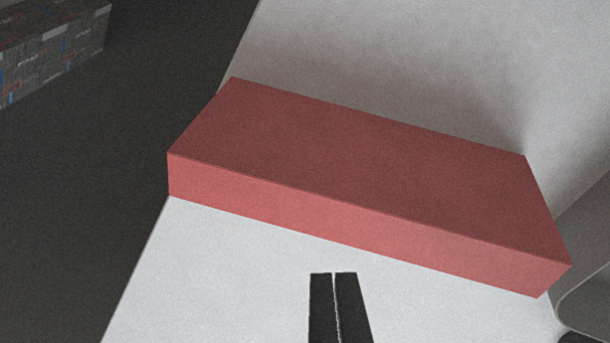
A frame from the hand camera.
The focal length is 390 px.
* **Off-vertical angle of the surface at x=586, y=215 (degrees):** 0
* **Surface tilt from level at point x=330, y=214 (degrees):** 0
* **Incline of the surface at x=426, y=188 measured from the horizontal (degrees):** 90
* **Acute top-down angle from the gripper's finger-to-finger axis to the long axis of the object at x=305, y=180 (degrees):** 13
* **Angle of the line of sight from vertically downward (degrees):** 37
